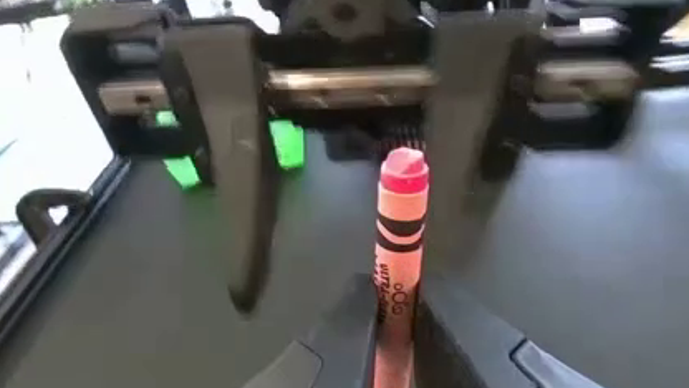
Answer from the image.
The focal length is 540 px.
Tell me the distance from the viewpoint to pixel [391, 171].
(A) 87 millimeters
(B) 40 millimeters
A
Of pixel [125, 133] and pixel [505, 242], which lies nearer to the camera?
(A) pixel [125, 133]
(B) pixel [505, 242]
A
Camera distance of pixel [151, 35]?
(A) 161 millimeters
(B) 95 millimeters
A
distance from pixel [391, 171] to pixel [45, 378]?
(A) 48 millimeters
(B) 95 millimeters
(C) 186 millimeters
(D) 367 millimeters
D
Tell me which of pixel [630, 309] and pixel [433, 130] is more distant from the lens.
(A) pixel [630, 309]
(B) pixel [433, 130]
A
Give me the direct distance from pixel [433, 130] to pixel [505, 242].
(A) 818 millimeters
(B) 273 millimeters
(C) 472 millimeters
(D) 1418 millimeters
B
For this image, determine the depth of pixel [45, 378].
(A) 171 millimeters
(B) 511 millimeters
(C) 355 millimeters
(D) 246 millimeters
C
